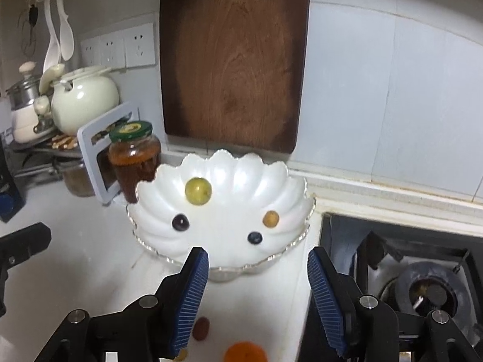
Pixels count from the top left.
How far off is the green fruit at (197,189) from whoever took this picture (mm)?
430 mm
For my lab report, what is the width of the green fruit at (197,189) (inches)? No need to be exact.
2 in
